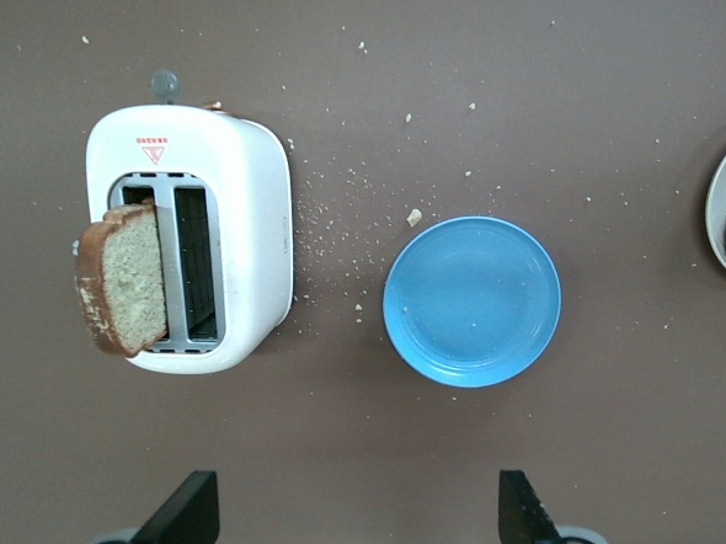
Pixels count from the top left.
In terms of the image's left and right, which way does the white toaster near x=212, y=169 go to reach the blue plate near x=473, y=296?
right
Ignoring left and right, is the blue plate near x=473, y=296 up or down from the white toaster near x=212, y=169 in the picture?
down
Is the white toaster near x=212, y=169 farther from the camera or closer to it than the blue plate near x=473, y=296?
closer
